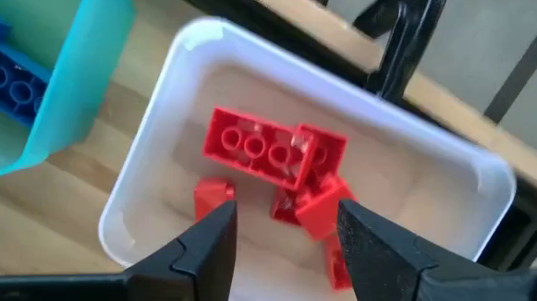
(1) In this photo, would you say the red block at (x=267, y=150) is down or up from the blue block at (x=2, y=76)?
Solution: down
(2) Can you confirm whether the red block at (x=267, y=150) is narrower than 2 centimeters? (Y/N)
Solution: N
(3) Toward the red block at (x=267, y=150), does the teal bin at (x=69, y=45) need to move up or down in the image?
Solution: down
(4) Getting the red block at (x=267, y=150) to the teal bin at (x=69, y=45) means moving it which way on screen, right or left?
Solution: left
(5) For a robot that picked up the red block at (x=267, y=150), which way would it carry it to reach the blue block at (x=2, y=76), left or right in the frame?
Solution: left
